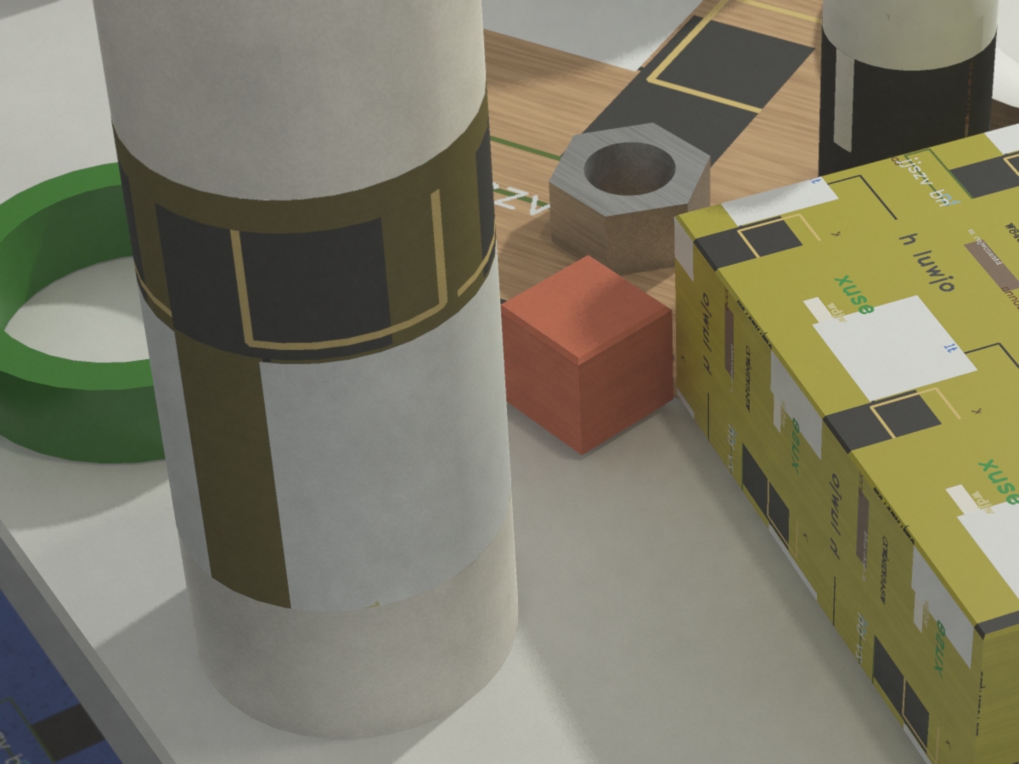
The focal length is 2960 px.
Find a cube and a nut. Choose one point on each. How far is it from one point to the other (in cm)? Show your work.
Cube: at (587, 354), depth ≈ 71.5 cm
Nut: at (626, 195), depth ≈ 81.2 cm
Offset in the image plane ≈ 4.6 cm
Depth offset = 81.2 − 71.5 = 9.7 cm
Straight-line distance = √(offset in the image plane² + depth offset²) = √(4.6² + 9.7²) = 10.7 cm
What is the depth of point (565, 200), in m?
0.786
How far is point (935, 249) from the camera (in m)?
0.697
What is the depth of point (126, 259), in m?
0.805
